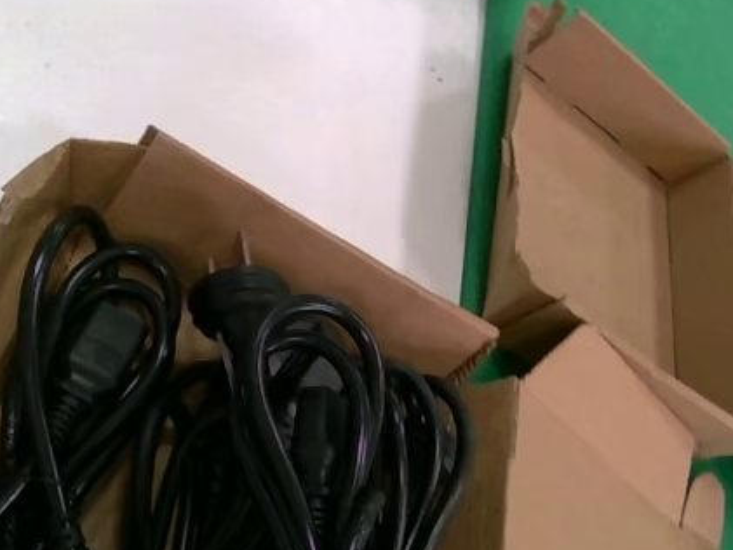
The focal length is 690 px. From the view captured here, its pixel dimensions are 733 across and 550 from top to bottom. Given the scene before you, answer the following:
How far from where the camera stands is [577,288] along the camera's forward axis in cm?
44.5

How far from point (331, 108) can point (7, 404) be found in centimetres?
25.1

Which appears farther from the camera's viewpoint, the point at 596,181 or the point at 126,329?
the point at 596,181

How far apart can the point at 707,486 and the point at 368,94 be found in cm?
31.3

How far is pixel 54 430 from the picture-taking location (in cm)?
20.0

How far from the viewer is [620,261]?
491 millimetres

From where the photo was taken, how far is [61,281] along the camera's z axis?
23.9cm

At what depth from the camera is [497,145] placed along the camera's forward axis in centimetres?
45.8

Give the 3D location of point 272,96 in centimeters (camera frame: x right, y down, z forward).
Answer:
(-5.1, -9.5, 36.9)

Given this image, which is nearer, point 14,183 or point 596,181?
point 14,183

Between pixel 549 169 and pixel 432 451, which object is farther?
pixel 549 169

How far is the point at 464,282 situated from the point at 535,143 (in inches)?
5.60

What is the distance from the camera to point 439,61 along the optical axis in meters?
0.484

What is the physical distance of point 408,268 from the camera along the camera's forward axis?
37.8cm

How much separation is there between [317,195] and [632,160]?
1.018 ft

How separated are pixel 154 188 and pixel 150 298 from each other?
4.1 cm

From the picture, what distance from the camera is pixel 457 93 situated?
47.9cm

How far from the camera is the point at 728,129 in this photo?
70.8 centimetres

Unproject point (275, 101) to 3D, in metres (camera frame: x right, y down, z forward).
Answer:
(-0.049, -0.092, 0.369)

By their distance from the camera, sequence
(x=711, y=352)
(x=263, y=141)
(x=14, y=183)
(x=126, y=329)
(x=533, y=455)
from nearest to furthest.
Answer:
1. (x=14, y=183)
2. (x=126, y=329)
3. (x=533, y=455)
4. (x=263, y=141)
5. (x=711, y=352)

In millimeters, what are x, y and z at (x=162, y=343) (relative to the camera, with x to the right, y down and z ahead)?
(-74, 25, 240)

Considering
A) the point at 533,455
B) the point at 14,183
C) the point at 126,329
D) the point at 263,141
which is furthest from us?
the point at 263,141

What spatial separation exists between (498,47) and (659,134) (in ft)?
0.457
